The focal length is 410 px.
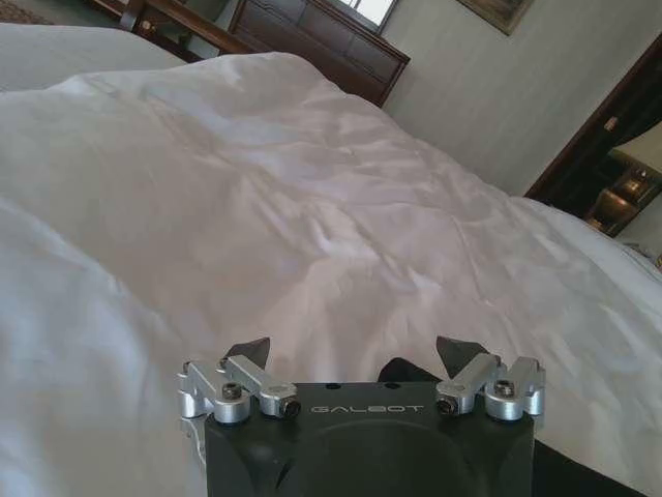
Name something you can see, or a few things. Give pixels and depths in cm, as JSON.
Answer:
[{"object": "shirt", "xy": [398, 371], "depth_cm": 25.0}]

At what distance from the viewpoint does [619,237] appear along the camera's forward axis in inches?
95.22

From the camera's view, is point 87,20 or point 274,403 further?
point 87,20

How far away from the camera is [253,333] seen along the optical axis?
23.4cm

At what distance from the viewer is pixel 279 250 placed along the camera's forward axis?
0.318 metres

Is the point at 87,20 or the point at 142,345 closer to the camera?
the point at 142,345

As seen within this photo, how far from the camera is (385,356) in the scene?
27.6 cm

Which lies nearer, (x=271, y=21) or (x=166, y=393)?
(x=166, y=393)

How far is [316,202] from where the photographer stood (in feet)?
1.581

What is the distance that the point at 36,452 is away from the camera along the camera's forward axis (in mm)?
128

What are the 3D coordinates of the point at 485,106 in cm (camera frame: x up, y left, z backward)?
(119.7, -123.7, -330.3)

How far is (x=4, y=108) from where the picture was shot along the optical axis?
22.4cm

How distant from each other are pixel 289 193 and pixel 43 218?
0.308 m

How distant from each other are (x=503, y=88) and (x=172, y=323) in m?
3.619

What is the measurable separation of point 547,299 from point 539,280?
0.221 ft

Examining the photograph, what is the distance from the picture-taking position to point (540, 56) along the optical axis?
123.02 inches

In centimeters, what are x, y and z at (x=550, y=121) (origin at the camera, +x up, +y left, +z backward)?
(108.4, -178.9, -333.6)

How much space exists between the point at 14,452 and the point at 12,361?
30mm
